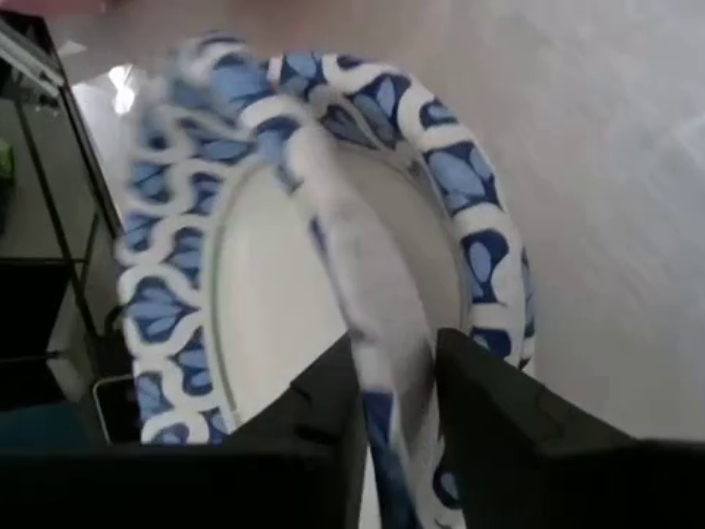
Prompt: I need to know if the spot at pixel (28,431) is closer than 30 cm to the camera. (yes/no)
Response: No

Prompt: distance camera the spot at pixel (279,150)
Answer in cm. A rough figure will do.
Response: It's 9 cm away.

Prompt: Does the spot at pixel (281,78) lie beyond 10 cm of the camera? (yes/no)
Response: Yes

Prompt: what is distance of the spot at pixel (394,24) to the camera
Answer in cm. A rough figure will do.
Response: Roughly 22 cm from the viewpoint.

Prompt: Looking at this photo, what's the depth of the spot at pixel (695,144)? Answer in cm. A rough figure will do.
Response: Roughly 15 cm from the viewpoint.

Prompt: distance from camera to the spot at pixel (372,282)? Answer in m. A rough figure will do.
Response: Looks like 0.08 m.

